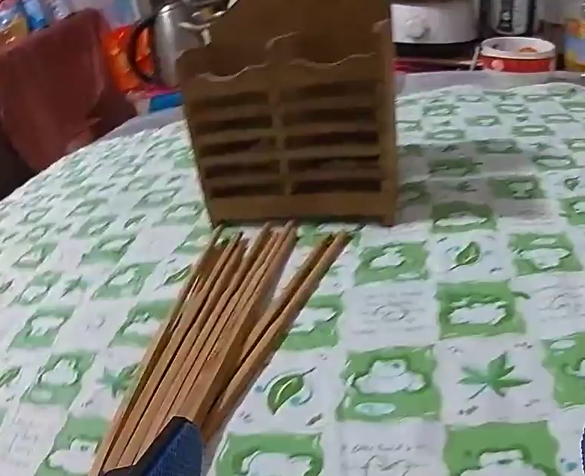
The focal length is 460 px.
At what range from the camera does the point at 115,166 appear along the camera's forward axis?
583mm

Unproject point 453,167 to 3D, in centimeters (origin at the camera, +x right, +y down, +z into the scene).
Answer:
(13.6, -6.3, 37.8)

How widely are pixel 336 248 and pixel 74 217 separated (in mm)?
308

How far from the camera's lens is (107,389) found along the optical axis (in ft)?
0.736

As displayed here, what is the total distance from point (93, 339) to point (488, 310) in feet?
0.757

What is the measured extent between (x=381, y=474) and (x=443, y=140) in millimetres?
363

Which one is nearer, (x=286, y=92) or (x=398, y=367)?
(x=398, y=367)

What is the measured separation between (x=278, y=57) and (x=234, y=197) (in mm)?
108

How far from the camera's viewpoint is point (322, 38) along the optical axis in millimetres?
326

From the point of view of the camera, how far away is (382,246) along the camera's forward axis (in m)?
0.291

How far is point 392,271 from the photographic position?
0.265m

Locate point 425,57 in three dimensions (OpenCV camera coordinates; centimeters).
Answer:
(25.8, -37.9, 88.0)

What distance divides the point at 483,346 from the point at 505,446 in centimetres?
5.7

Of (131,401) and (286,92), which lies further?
(286,92)

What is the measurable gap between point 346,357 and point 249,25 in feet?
0.854

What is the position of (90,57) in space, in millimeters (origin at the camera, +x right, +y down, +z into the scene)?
(-1004, -866, 1967)

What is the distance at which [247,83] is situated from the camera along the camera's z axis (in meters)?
0.299

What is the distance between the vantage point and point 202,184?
347 millimetres

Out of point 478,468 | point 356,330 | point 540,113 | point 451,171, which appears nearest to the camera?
point 478,468

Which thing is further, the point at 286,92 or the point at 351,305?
the point at 286,92

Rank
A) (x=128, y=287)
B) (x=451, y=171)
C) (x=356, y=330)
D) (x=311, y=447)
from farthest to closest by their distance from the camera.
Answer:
(x=451, y=171)
(x=128, y=287)
(x=356, y=330)
(x=311, y=447)

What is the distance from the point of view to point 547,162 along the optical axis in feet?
1.189

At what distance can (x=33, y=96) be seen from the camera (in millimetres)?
1646
